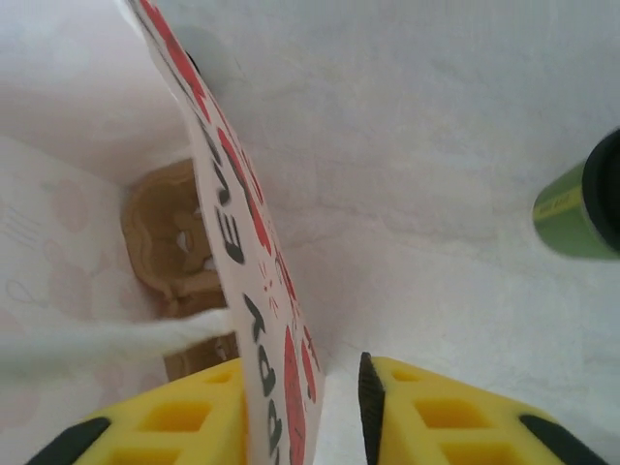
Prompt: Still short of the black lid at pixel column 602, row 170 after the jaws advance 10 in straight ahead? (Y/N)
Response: N.

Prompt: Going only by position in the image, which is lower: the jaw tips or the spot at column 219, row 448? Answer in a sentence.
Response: The spot at column 219, row 448 is lower in the image.

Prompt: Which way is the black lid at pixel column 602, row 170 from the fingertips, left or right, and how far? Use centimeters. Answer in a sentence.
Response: The TCP must translate sideways to align with the black lid at pixel column 602, row 170, by 16.4 cm right.

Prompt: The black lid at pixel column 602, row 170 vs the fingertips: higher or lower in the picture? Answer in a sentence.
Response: In the picture, the black lid at pixel column 602, row 170 appears higher than the fingertips.

